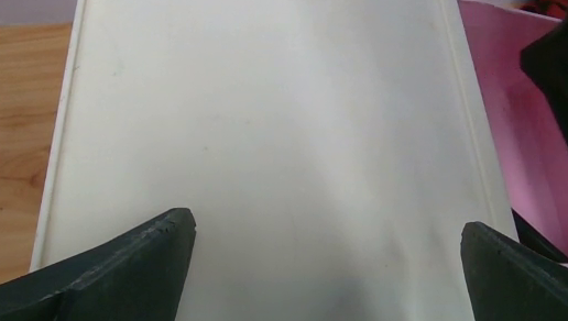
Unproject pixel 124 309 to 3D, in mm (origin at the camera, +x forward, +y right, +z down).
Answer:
(105, -34, 32)

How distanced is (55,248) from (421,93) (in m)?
0.148

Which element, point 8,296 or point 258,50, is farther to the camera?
point 258,50

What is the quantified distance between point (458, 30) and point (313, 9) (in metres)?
0.074

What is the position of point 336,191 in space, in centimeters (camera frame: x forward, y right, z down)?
(17.2, 1.9, 1.1)

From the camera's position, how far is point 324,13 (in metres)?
0.207

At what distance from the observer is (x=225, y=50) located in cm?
18.7

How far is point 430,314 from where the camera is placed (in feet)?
0.531

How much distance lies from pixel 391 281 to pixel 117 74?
0.121 metres

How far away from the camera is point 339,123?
185mm

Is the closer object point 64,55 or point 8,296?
point 8,296

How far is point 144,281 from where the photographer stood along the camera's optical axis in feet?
0.380

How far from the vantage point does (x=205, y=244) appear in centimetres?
15.5

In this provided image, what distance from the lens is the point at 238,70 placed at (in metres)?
0.184

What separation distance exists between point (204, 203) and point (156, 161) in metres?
0.021

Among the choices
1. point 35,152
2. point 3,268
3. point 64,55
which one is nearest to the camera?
point 3,268

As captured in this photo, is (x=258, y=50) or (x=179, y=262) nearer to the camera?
(x=179, y=262)

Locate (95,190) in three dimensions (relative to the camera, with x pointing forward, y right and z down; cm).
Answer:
(15.4, -5.9, 1.0)

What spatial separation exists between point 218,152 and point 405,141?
7.5 centimetres

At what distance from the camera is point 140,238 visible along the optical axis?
0.394 feet

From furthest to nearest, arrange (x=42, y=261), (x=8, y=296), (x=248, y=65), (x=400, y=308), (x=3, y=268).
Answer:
(x=3, y=268) → (x=248, y=65) → (x=400, y=308) → (x=42, y=261) → (x=8, y=296)

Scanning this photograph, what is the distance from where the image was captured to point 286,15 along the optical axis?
7.94 inches

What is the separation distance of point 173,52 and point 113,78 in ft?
0.078
